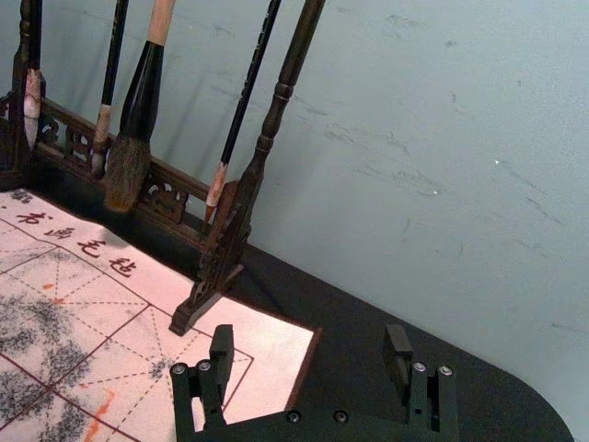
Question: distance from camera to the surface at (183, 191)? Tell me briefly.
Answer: Roughly 12.3 inches.

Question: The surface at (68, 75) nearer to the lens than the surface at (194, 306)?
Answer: no

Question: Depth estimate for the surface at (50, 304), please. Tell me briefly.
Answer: 10.7 inches or so.

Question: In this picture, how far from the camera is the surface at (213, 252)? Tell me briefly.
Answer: That's 11.3 inches.

